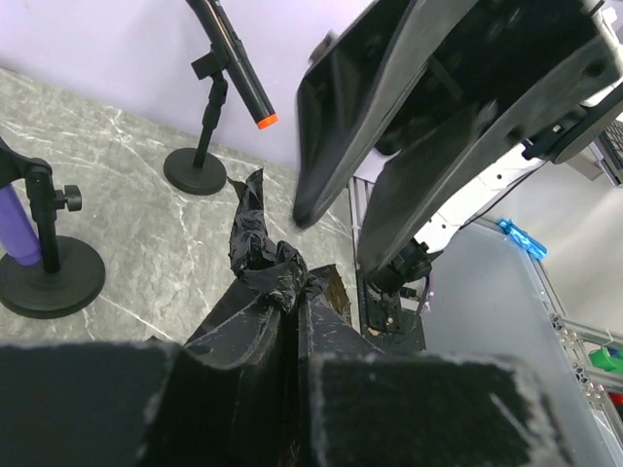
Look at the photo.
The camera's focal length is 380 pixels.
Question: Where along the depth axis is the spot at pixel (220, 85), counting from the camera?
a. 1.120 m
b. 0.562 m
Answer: b.

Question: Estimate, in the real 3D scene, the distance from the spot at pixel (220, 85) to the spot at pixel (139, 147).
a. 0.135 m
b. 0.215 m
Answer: b.

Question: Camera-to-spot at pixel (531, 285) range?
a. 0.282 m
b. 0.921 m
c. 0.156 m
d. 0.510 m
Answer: b.

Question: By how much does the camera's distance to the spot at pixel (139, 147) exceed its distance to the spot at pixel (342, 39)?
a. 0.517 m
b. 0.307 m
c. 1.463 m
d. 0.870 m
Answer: a.

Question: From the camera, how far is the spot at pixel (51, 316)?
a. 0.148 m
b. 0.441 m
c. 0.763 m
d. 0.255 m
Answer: b.

